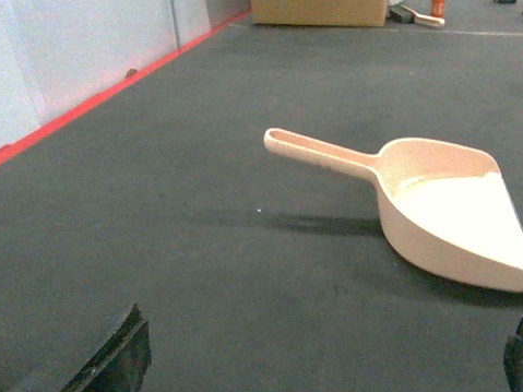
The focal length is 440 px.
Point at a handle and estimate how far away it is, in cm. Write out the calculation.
Pixel: (285, 143)
Edge pixels: (265, 138), (373, 168)
Apparent span = √((373 - 265)² + (168 - 138)²) = 112 px
Physical span ≈ 12.1 cm
Distance = focal length × physical span / apparent span = 440 × 12.1 / 112 = 47.5 cm
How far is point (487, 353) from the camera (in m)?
0.338
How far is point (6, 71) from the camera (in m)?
0.792
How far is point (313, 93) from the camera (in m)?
0.941
